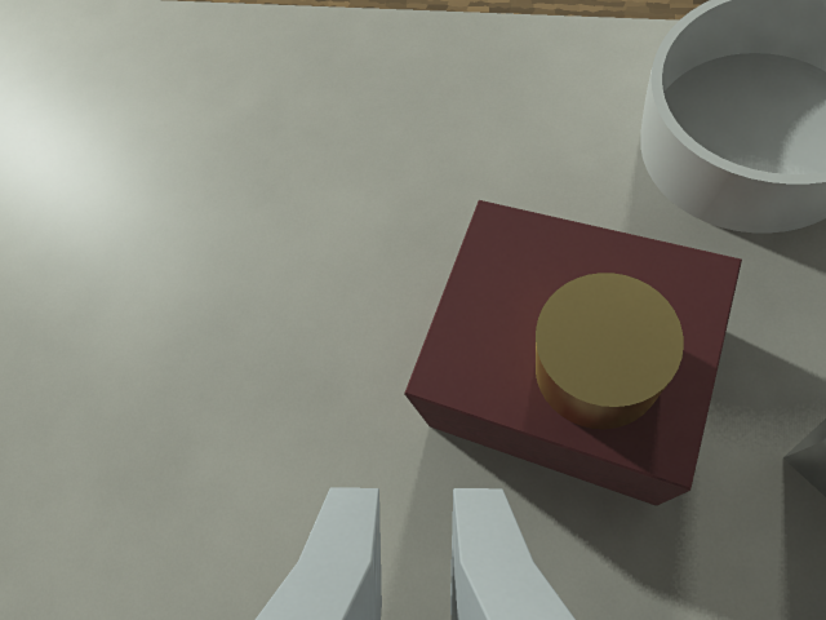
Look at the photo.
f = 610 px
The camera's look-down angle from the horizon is 65°.
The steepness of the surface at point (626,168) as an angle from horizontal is 0°.
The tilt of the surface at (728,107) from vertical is 90°.
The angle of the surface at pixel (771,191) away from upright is 0°.
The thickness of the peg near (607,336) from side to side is 3 cm.
